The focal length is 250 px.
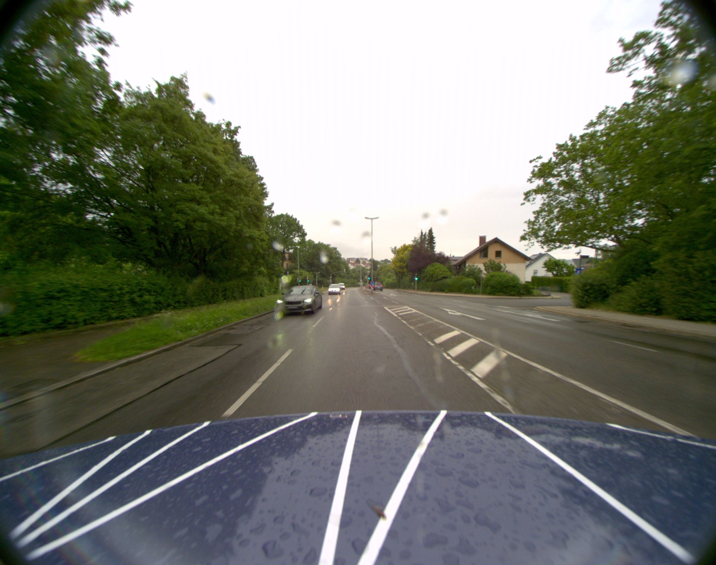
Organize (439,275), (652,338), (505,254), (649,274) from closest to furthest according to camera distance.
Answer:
(652,338) → (649,274) → (439,275) → (505,254)

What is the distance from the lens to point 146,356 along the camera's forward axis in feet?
19.1

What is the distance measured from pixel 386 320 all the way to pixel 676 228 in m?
12.2

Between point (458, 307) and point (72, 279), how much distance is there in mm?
17739

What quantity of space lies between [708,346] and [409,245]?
54.6 metres

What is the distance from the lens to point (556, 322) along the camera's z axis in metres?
10.0

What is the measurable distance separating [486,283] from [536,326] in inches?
965

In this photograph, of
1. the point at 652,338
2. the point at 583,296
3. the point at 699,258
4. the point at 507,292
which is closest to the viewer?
the point at 652,338

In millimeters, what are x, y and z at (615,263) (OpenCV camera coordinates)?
(14194, -1241, 13950)

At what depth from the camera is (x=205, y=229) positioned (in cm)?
1156

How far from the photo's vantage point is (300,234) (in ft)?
257

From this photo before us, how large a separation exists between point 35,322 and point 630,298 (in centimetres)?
2122

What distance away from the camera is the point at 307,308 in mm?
12543

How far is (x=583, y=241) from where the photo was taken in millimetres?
18749

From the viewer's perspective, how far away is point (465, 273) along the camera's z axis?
116 feet

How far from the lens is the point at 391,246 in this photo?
6072 cm

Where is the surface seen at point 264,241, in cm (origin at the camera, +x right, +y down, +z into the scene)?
(-632, -291, 1673)

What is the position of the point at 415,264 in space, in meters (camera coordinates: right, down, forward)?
(11.02, -4.05, 48.99)

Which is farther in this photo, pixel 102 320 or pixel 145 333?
pixel 102 320

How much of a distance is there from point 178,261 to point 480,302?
71.3 feet

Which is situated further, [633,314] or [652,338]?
[633,314]

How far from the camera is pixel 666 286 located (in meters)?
9.54

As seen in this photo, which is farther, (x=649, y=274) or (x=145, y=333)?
(x=649, y=274)
